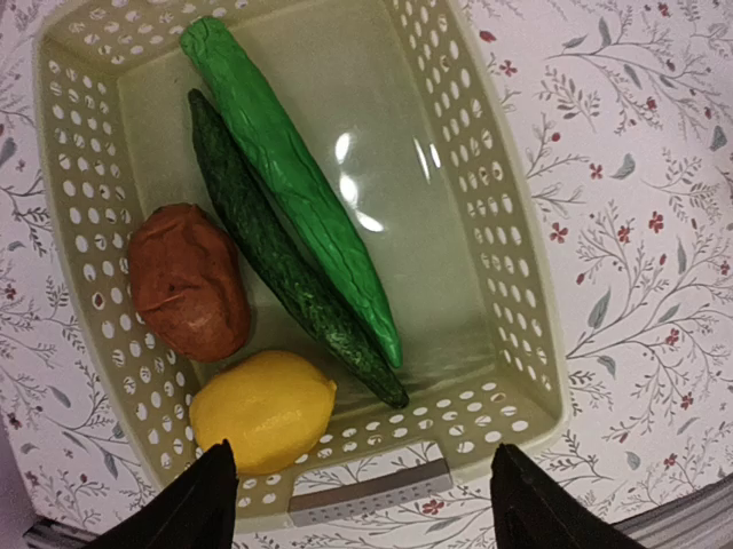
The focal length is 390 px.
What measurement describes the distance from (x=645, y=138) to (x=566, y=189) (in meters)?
0.090

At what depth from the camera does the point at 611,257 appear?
0.777 feet

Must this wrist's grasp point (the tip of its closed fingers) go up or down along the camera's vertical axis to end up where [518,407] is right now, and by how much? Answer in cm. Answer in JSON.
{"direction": "down", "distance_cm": 2.1}

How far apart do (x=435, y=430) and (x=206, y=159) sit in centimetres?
19.3

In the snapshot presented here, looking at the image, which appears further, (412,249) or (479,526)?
(479,526)

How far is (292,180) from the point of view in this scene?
0.652 feet

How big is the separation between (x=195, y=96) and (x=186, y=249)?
9.6cm

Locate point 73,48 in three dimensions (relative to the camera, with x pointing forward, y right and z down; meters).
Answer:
(0.159, -0.169, -0.130)

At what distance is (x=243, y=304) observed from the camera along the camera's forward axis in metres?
0.198

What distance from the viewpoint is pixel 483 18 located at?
0.220 metres

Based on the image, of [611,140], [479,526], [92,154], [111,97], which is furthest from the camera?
[479,526]

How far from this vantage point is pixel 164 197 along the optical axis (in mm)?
222

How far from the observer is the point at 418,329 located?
0.234 m

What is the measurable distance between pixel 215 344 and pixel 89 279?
0.072 m

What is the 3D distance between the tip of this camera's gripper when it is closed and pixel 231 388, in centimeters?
11.2

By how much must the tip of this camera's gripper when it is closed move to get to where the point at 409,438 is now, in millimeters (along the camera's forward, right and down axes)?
(101, 24, 39)

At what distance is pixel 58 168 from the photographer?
0.149 metres

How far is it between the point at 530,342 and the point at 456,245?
0.253ft

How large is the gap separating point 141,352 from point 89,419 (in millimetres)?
131

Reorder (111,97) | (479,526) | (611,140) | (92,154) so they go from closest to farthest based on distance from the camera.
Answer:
(92,154), (111,97), (611,140), (479,526)

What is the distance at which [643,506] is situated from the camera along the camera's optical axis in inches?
10.25

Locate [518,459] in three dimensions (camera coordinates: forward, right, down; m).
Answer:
(0.081, 0.037, 0.046)

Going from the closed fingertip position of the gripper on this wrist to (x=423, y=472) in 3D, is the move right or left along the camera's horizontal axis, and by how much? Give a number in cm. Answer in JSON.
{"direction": "right", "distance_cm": 2.8}

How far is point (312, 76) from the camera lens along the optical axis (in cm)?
21.8

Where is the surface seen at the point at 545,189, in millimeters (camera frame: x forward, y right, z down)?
(231, 118, -52)

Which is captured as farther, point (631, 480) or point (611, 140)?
point (631, 480)
